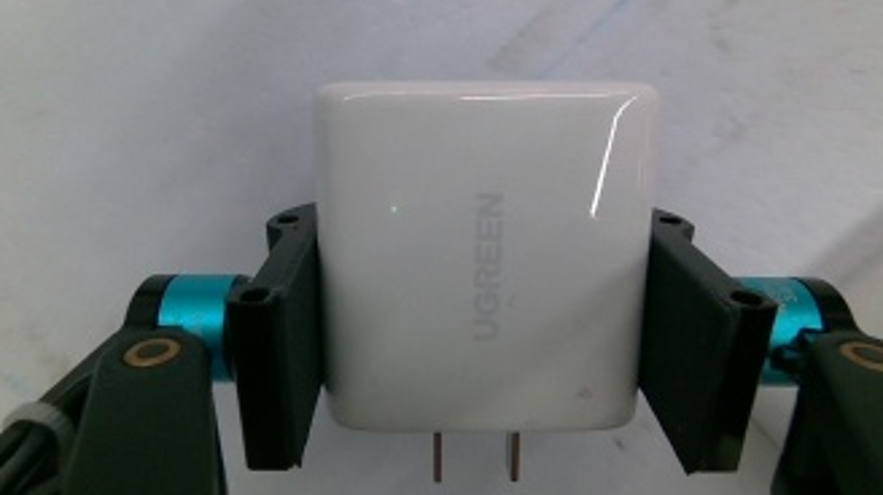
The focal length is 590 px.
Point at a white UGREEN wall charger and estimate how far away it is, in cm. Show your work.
Location: (464, 332)
Opposite edges: (487, 84), (487, 429)
Size in pixels = 429 - 84 = 345 px
Real size ≈ 4.7 cm
Distance from the camera = focal length * real size / size in pixels = 590 * 4.7 / 345 = 8.0 cm
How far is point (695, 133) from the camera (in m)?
0.12
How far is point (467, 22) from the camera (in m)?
0.12
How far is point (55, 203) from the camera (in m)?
0.12
